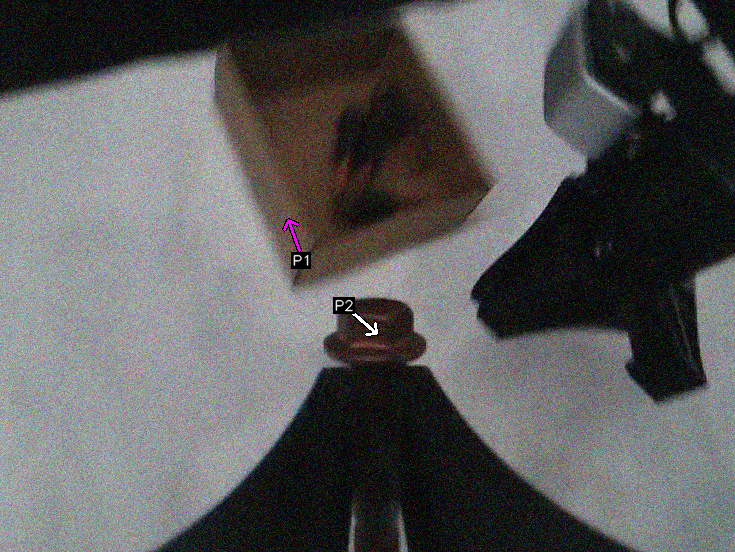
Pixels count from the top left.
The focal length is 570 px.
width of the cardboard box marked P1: 0.160 m
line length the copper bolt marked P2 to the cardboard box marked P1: 0.279 m
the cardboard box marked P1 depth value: 0.376 m
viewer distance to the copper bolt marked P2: 0.105 m
